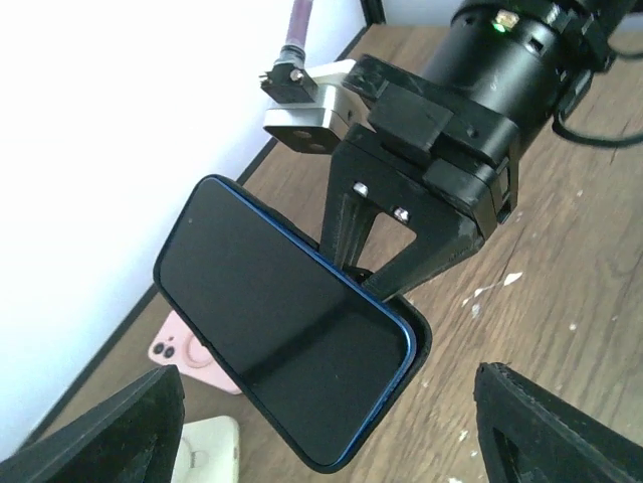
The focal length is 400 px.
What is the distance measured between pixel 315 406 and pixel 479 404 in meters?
0.08

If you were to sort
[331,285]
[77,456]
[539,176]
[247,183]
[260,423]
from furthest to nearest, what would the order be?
[247,183] > [539,176] > [260,423] > [331,285] > [77,456]

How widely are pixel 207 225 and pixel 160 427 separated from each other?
13.6 centimetres

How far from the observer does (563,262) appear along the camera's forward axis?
39.3 cm

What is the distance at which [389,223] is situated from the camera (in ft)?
1.60

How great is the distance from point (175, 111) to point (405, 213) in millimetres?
480

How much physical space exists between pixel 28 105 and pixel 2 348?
28.1 centimetres

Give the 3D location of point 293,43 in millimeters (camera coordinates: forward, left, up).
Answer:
(185, 15, 95)

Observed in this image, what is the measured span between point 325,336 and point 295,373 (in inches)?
0.89

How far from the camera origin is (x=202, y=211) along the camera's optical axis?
21.4 cm

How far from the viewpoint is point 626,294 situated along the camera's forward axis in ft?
1.18

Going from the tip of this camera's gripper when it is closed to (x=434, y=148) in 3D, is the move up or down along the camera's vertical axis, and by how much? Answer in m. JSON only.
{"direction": "up", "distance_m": 0.067}

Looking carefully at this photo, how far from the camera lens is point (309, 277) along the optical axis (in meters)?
0.17

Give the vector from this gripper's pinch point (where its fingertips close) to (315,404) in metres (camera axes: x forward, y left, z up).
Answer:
(0.069, 0.005, -0.032)

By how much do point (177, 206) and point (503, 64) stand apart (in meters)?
0.53

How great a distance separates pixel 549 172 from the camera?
1.487 ft

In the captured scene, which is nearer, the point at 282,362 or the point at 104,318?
the point at 282,362

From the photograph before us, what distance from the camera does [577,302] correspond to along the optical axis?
369 mm

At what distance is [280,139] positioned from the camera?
0.732ft

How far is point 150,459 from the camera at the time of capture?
8.3 centimetres

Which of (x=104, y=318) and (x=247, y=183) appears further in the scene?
(x=247, y=183)

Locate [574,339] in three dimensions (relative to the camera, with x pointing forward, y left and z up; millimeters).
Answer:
(353, -225, -86)

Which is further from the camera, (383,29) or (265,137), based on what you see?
(383,29)

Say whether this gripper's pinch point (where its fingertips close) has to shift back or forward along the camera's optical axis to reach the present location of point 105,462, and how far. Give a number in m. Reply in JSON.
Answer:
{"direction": "back", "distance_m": 0.028}

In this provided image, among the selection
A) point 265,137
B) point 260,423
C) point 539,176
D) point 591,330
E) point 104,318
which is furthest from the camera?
point 265,137

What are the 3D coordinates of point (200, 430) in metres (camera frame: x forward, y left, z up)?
(0.414, 0.133, -0.196)

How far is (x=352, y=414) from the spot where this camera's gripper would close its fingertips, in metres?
0.07
